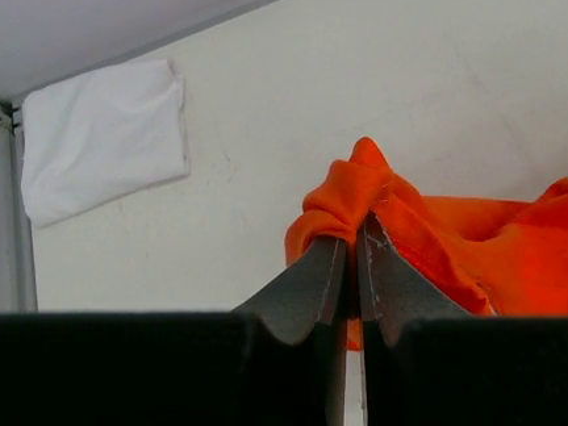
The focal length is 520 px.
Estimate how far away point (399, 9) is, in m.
0.725
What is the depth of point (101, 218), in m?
0.638
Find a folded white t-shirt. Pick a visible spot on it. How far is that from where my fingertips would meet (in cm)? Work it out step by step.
Where the fingertips would meet: at (353, 220), depth: about 14.9 cm
Folded white t-shirt: at (105, 138), depth: about 65.3 cm
Ahead = object depth - fingertip depth = 65.3 - 14.9 = 50.4 cm
Right of the fingertips: about -32.2 cm
Down from the fingertips: about -4.5 cm
Distance = sqrt(ahead^2 + right^2 + down^2) = sqrt(50.4^2 + (-32.2)^2 + (-4.5)^2) = 60.0 cm
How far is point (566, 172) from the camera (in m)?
0.581
